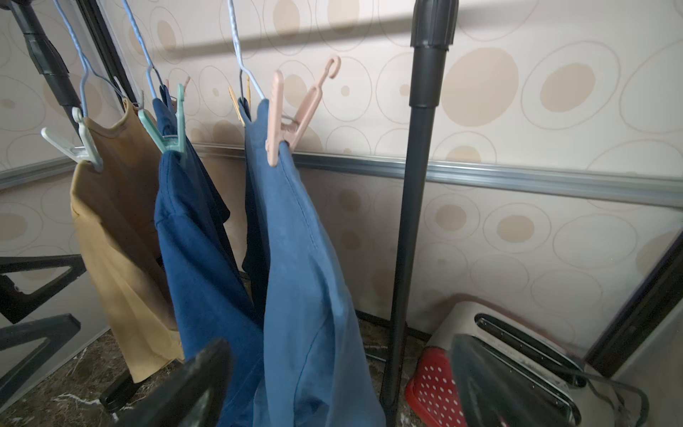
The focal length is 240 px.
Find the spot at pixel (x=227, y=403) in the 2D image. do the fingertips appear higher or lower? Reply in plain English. The fingertips are higher in the 2D image.
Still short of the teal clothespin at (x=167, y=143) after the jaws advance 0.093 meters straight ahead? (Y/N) Y
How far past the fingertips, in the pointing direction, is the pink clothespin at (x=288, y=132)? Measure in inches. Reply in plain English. The forward offset of the pink clothespin at (x=288, y=132) from the gripper's fingertips along the gripper's axis is 4.2 inches.
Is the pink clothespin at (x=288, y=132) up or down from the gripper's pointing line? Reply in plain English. For pointing at the pink clothespin at (x=288, y=132), the required vertical shift in the tool frame is up.
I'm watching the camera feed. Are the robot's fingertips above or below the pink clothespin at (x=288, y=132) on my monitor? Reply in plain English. The robot's fingertips appear below the pink clothespin at (x=288, y=132) in the picture.
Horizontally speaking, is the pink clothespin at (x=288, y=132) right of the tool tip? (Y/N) N
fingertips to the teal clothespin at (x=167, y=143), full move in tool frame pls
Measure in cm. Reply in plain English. The hand-frame displacement from the fingertips to the teal clothespin at (x=167, y=143) is 16.7 centimeters left, 4.1 centimeters up and 16.5 centimeters forward.
